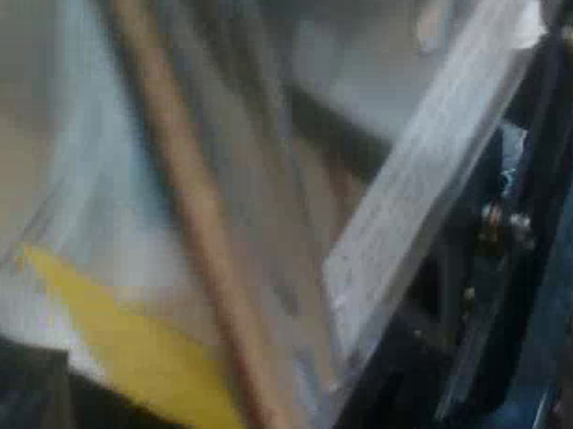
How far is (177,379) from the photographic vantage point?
0.139 meters

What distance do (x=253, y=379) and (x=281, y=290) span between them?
0.47 inches

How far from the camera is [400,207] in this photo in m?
0.150

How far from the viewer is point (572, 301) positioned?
0.677 feet

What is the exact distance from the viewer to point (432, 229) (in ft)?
0.536

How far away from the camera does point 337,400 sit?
14.7 centimetres

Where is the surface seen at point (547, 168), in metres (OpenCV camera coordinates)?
(0.051, -0.009, 0.222)

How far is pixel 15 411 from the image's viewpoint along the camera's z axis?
0.101m

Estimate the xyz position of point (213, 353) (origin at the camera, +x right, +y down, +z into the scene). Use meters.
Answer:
(-0.008, 0.016, 0.127)

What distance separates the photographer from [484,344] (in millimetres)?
204

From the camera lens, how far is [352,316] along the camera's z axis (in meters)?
0.144

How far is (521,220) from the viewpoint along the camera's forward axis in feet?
0.707

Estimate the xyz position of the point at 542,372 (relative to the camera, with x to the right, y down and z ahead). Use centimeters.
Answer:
(4.5, 2.7, 19.9)
